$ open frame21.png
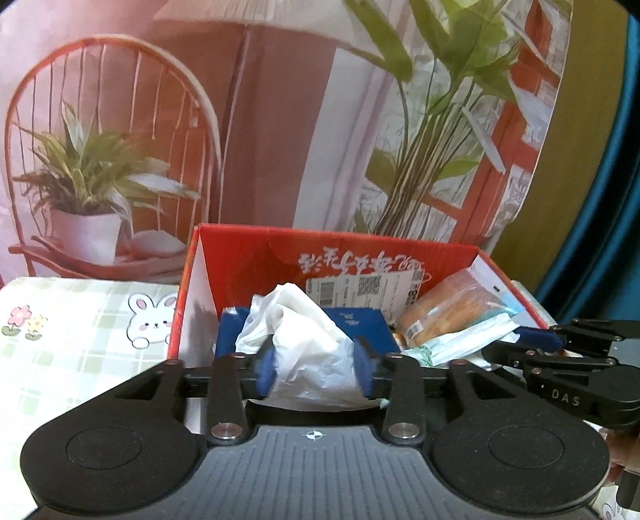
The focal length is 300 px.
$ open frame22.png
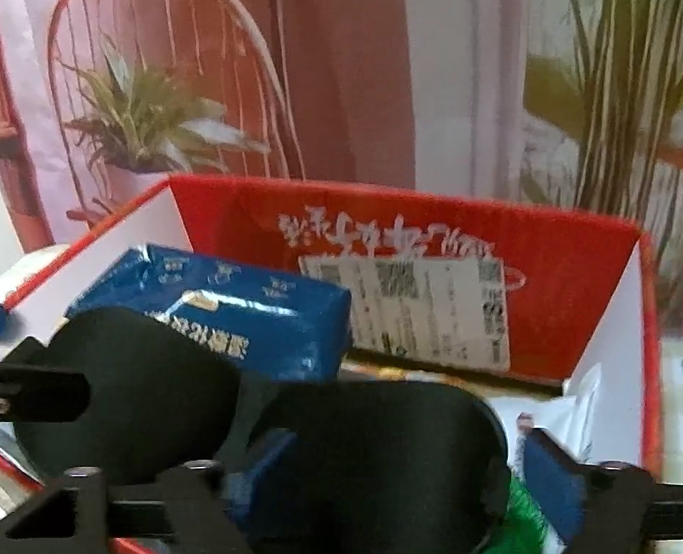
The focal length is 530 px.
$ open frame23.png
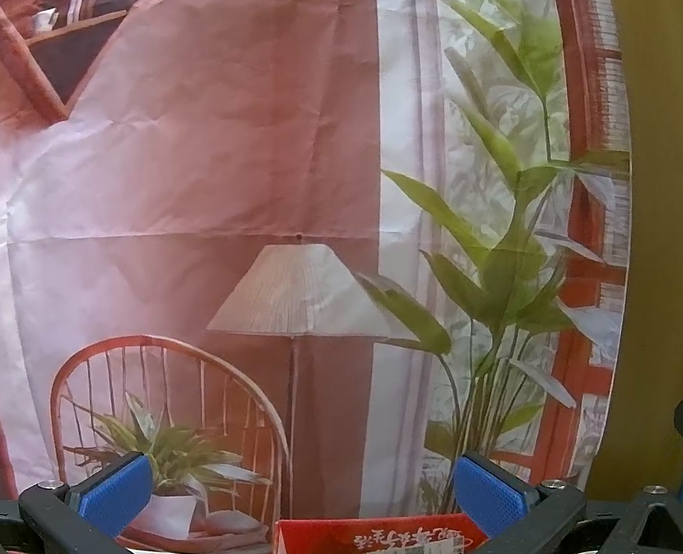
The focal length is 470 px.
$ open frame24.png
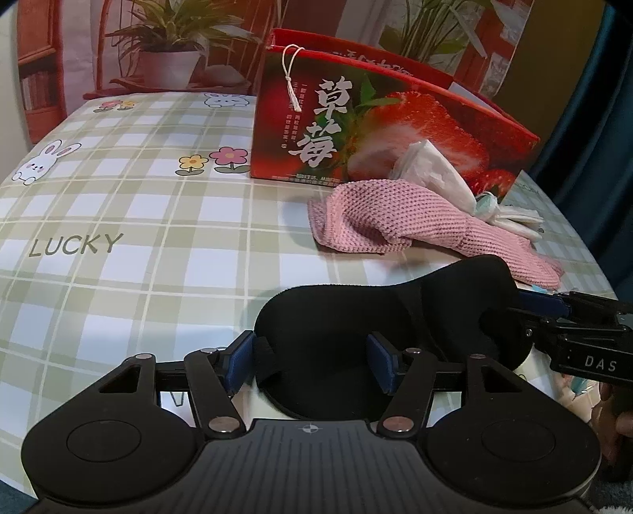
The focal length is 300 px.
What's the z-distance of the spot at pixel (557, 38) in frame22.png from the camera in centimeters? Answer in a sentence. The distance between the lens and the spot at pixel (557, 38) in frame22.png is 35.6 centimeters.
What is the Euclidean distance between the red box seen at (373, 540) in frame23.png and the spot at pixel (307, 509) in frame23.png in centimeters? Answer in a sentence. The Euclidean distance from the red box seen at (373, 540) in frame23.png to the spot at pixel (307, 509) in frame23.png measures 20.7 centimeters.
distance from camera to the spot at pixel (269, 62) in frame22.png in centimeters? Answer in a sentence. The range from the camera to the spot at pixel (269, 62) in frame22.png is 45.3 centimeters.
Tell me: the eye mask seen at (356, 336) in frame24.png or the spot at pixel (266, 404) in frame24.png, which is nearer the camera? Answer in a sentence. Depth-wise, of the eye mask seen at (356, 336) in frame24.png and the spot at pixel (266, 404) in frame24.png, the nearer is the spot at pixel (266, 404) in frame24.png.
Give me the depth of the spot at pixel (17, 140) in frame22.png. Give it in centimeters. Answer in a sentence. Along the camera's viewing axis, the spot at pixel (17, 140) in frame22.png is 75.4 centimeters out.
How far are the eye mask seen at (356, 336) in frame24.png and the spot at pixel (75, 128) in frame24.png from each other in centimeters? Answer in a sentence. Between the eye mask seen at (356, 336) in frame24.png and the spot at pixel (75, 128) in frame24.png, the distance is 45.6 centimeters.
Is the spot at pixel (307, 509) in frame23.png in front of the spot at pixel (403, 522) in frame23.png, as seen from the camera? No
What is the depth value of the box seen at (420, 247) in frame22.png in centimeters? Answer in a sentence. The picture puts the box seen at (420, 247) in frame22.png at a depth of 30.0 centimeters.
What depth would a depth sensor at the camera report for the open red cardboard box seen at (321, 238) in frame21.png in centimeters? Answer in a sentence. The range from the camera to the open red cardboard box seen at (321, 238) in frame21.png is 26.5 centimeters.
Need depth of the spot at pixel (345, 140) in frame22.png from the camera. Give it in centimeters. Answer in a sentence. Judging by eye, the spot at pixel (345, 140) in frame22.png is 48.1 centimeters from the camera.
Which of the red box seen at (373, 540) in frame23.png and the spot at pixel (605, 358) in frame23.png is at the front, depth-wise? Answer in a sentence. When the red box seen at (373, 540) in frame23.png and the spot at pixel (605, 358) in frame23.png are compared by distance to the camera, the closer is the red box seen at (373, 540) in frame23.png.
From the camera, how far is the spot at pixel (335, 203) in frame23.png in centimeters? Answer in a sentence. The camera's distance to the spot at pixel (335, 203) in frame23.png comes out to 59.7 centimeters.
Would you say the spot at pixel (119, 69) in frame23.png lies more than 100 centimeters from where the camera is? No
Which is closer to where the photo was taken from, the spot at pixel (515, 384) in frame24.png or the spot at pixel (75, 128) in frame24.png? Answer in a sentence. Of the spot at pixel (515, 384) in frame24.png and the spot at pixel (75, 128) in frame24.png, the one in front from the camera's view is the spot at pixel (515, 384) in frame24.png.
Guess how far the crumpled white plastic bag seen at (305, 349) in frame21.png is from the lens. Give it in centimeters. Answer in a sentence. The range from the camera to the crumpled white plastic bag seen at (305, 349) in frame21.png is 13.4 centimeters.
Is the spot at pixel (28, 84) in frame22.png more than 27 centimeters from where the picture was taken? Yes
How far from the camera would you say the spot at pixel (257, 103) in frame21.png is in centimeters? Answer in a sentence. The picture puts the spot at pixel (257, 103) in frame21.png at a depth of 32.0 centimeters.
